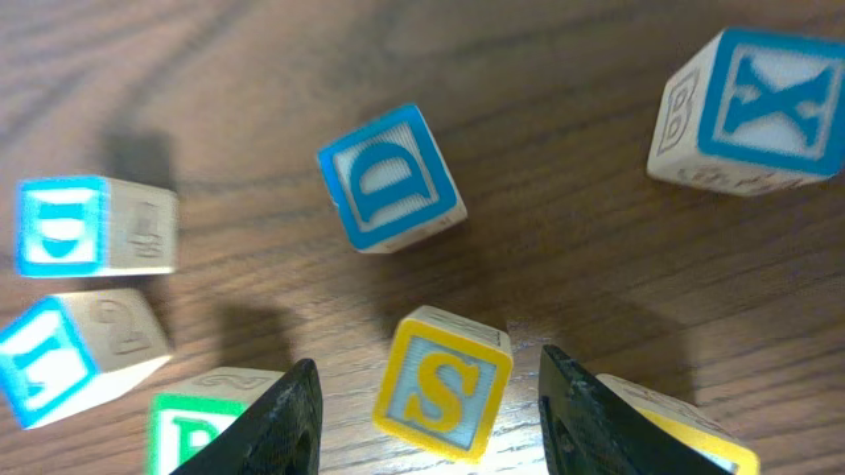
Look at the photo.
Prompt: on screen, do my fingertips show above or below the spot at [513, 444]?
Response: above

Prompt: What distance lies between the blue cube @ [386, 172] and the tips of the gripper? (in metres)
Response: 0.05 metres

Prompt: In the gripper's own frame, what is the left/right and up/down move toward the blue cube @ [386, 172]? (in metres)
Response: left: 0.01 metres, up: 0.04 metres

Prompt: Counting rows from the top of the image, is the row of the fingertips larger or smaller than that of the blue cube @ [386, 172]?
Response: larger

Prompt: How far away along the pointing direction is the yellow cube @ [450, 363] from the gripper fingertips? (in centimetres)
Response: 1 centimetre

